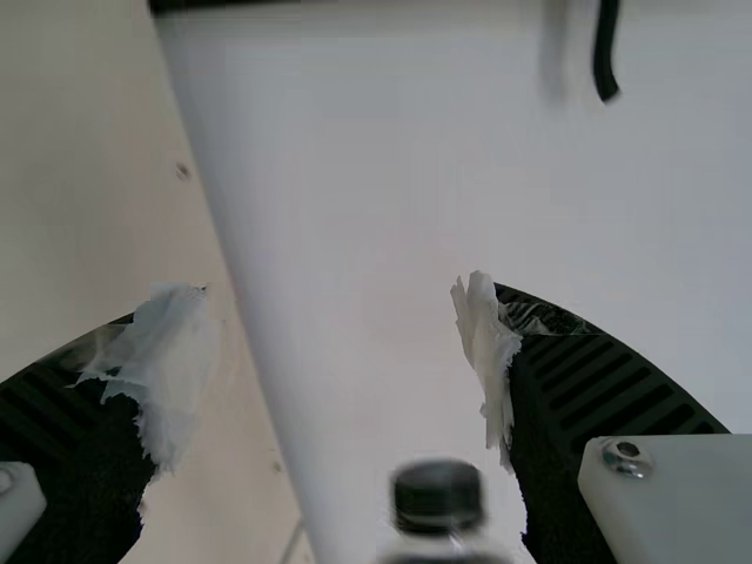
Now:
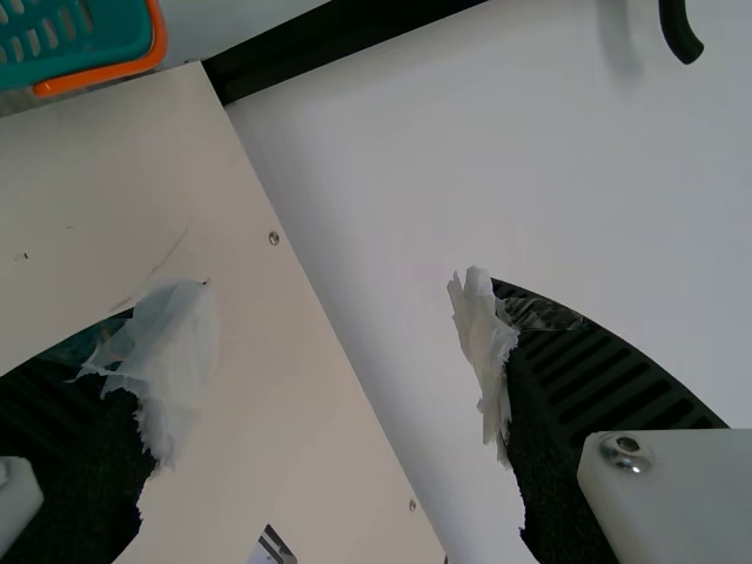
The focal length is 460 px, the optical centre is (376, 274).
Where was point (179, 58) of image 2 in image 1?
out of view
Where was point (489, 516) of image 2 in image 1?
[348, 485]
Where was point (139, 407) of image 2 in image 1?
on the gripper
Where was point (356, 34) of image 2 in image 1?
out of view
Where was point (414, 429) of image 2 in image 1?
[293, 393]
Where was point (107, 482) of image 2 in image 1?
on the gripper
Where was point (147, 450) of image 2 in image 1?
on the gripper
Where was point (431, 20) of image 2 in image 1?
out of view
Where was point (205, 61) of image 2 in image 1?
out of view
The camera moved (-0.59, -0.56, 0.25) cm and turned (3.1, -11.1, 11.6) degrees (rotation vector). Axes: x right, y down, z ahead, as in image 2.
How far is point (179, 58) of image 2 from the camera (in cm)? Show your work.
Same point in image 1: out of view, so can't triangulate
Estimated depth ≈ 38.9 cm
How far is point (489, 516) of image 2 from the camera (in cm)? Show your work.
Same point in image 1: (348, 485)
Lens distortion: small
With the camera's turn undone = (348, 485) rotated by (-3.1, 11.1, -11.6) degrees = (485, 512)
Shift in x = 485 − 489 = -4 px, too small to triangulate
Estimated depth ≈ 65.7 cm
